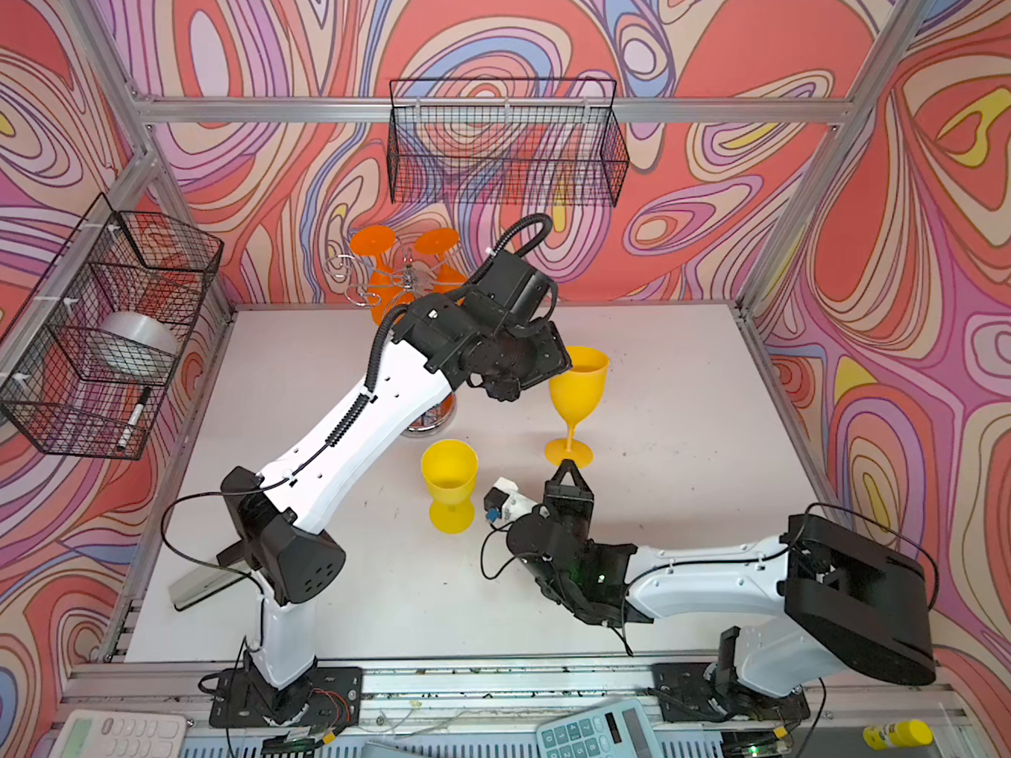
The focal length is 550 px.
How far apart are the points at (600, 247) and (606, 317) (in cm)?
15.6
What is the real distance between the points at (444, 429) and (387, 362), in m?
0.555
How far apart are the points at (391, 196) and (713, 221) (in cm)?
68.6
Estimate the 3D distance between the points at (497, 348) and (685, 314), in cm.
86.2
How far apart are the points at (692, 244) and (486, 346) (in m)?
0.847
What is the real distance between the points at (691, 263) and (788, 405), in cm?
35.9
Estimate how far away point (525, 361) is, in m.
0.620
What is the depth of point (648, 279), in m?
1.244
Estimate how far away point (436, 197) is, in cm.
108.3
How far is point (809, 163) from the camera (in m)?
1.022
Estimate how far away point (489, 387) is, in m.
0.670
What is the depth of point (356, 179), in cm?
104.4
